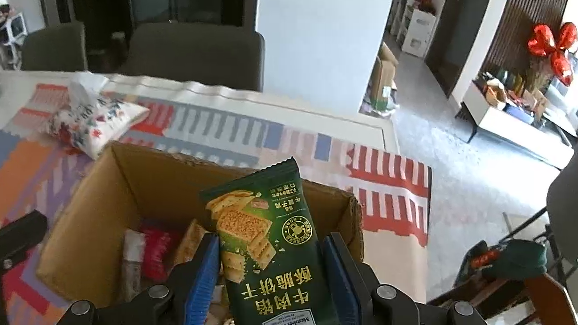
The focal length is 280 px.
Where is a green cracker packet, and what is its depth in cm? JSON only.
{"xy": [276, 282], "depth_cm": 10.5}
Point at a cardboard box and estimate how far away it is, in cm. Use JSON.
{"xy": [132, 183], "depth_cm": 26.2}
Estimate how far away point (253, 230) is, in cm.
11.8
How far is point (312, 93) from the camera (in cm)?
139.1
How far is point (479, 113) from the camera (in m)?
1.609
